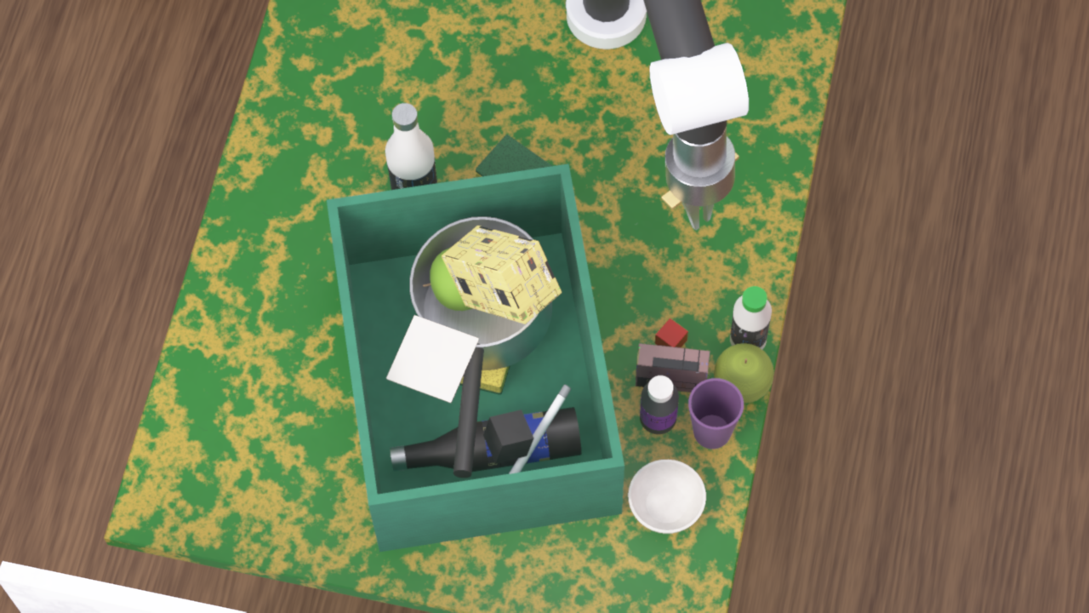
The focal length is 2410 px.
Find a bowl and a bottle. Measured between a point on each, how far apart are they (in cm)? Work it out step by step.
Bowl: at (667, 496), depth ≈ 296.0 cm
Bottle: at (409, 151), depth ≈ 297.5 cm
Difference in the image plane ≈ 53.0 cm
Depth difference = 297.5 - 296.0 = 1.5 cm
Total distance = √(difference in the image plane² + depth difference²) = √(53.0² + 1.5²) = 53.0 cm
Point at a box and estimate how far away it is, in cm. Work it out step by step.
Position in the image: (671, 365)
Opposite edges: (636, 364), (707, 372)
Size in the image = √((707 - 636)² + (372 - 364)²) = 71 px
Real size ≈ 8.8 cm
Depth = focal length × real size / size in the image = 2410 × 8.8 / 71 = 298.7 cm
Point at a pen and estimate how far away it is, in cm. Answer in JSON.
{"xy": [543, 426], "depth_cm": 292.7}
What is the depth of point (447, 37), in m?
3.235
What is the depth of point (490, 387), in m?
3.005
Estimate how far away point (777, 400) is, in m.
3.956
